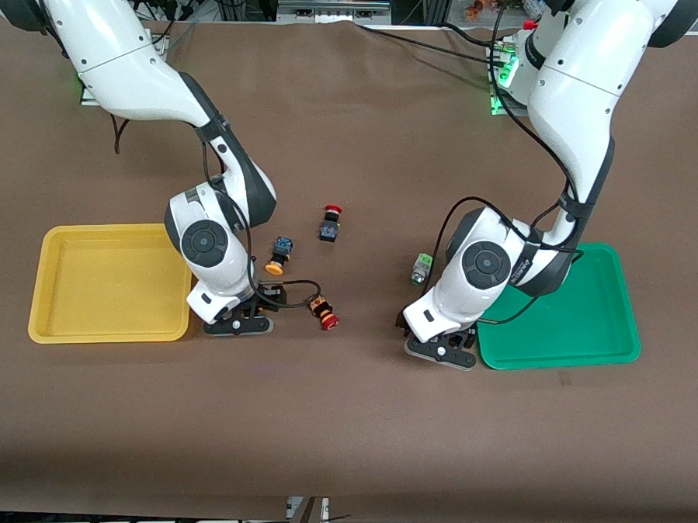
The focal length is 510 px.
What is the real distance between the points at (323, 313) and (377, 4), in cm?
167.6
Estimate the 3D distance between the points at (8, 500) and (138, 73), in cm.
83.4
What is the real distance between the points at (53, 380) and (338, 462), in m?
0.606
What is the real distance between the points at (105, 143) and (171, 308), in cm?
45.7
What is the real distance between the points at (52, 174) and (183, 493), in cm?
78.8
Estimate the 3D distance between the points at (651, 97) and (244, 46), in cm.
102.9
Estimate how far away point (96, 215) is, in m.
1.157
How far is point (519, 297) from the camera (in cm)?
108.7
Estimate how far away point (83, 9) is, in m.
0.633
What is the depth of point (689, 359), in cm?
105.4
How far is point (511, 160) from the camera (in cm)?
120.2
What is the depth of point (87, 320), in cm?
107.8
